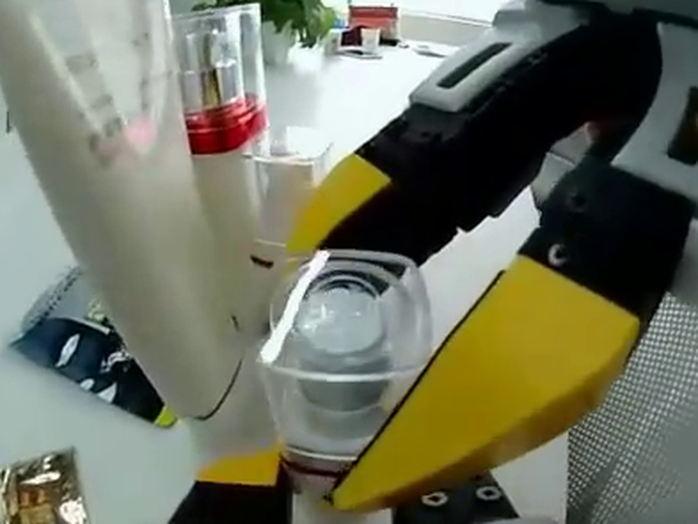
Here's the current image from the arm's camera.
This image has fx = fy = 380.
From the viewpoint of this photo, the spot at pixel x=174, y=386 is 0.114 m away.
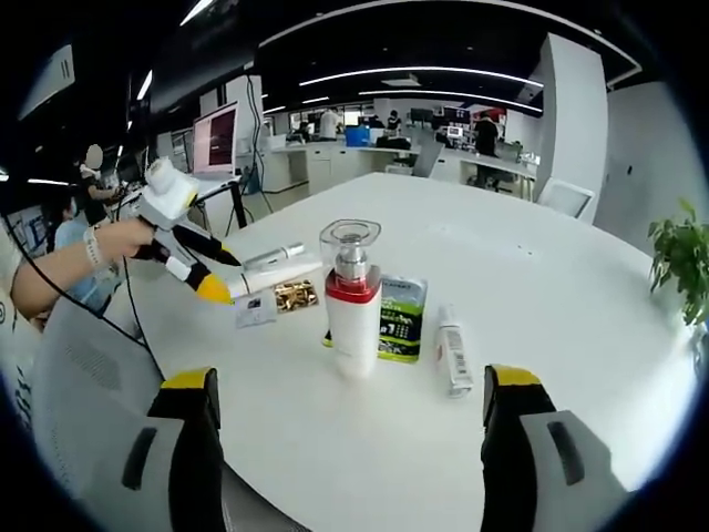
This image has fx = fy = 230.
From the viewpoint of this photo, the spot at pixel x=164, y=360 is 0.238 m away.
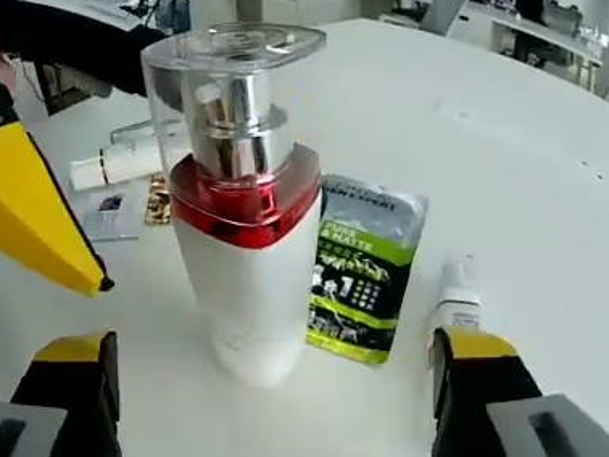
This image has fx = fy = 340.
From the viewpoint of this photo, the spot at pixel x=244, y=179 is 0.084 m away.
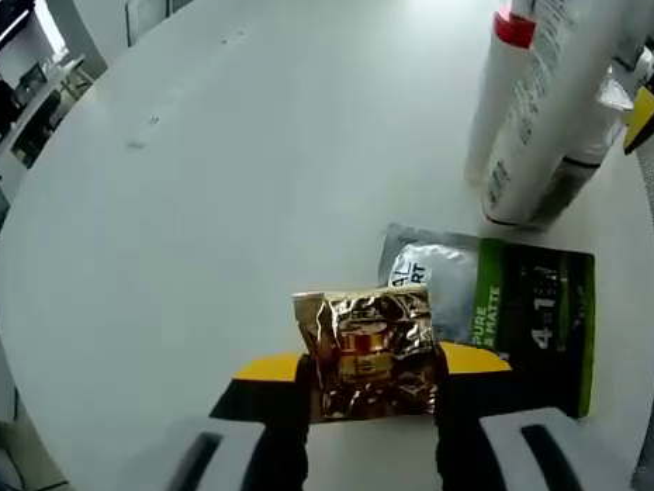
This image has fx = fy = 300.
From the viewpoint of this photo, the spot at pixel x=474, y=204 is 0.193 m away.
